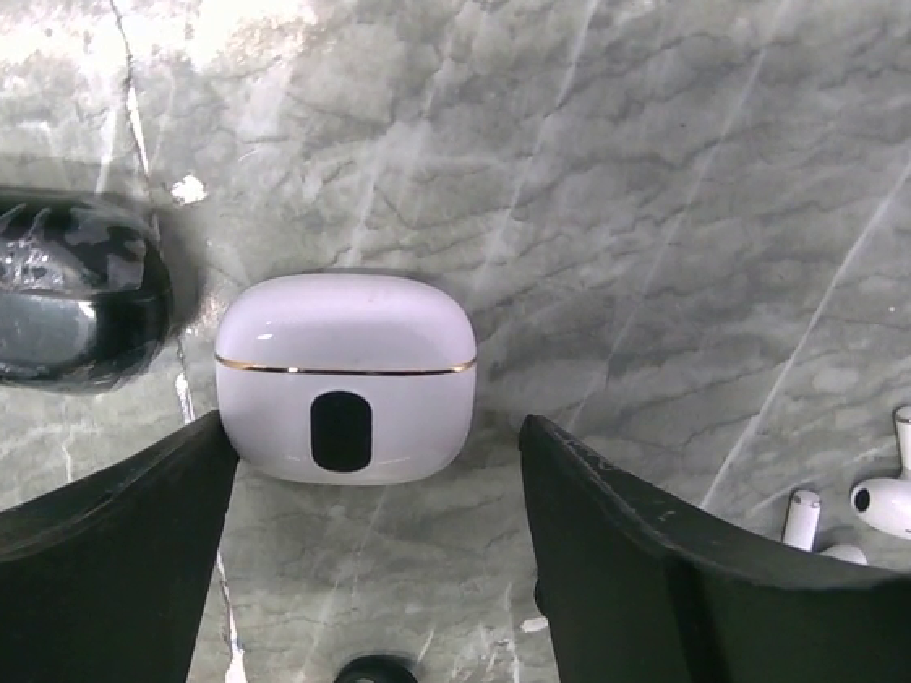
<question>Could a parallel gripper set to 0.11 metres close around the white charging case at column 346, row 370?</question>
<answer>Yes</answer>
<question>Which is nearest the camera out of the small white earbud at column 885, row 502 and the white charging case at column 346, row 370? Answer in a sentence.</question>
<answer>The nearer one is the white charging case.</answer>
